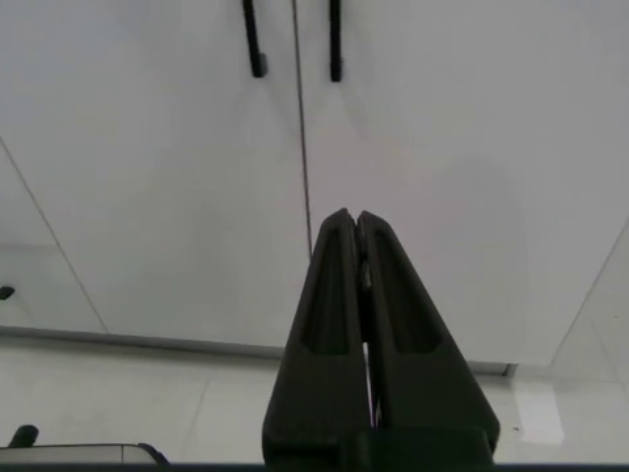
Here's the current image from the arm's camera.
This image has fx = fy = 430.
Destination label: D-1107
(1) Pixel [118, 293] or pixel [606, 133]: which one is farther away from the camera?
Solution: pixel [118, 293]
(2) Of the double cabinet doors at pixel [302, 133] and pixel [9, 321], which sits deeper in the scene?
Solution: pixel [9, 321]
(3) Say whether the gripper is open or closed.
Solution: The gripper is closed, with its two fingertips together.
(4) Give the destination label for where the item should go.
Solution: D-1107
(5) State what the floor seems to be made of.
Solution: The floor seems to be made of pale, glossy tiles.
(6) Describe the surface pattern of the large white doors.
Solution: The doors are plain and smooth, with no printed pattern.
